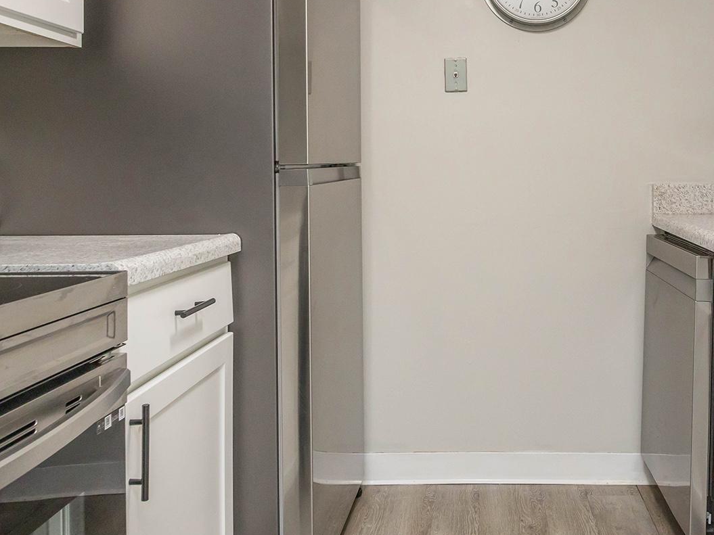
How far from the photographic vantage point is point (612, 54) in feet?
7.95

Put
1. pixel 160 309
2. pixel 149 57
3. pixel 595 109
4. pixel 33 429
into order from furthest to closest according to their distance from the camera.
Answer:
pixel 595 109 > pixel 149 57 > pixel 160 309 > pixel 33 429

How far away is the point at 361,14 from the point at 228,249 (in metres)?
1.17

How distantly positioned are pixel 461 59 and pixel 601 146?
584mm

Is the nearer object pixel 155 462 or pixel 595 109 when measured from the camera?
pixel 155 462

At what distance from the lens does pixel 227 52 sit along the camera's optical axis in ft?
5.80

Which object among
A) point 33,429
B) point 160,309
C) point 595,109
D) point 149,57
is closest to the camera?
point 33,429

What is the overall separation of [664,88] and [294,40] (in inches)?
55.0

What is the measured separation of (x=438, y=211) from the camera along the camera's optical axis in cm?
259

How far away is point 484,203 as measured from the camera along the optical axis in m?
2.56

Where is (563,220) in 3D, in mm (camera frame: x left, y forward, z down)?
(-737, 2528, -167)

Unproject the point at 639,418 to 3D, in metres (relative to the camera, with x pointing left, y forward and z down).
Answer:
(-1.01, 2.57, 0.53)

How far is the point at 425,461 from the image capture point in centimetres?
270

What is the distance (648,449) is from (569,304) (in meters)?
0.55

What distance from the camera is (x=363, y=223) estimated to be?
2604 millimetres

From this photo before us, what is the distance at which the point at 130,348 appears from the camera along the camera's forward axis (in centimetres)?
141

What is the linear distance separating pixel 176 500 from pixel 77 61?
3.38 ft

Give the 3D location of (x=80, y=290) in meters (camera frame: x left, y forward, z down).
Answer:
(0.40, 1.19, 0.03)

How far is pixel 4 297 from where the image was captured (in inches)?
42.3

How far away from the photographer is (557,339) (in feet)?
8.49

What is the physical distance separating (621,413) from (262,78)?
5.65 feet

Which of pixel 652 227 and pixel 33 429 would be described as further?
pixel 652 227

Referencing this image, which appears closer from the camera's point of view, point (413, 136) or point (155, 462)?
point (155, 462)
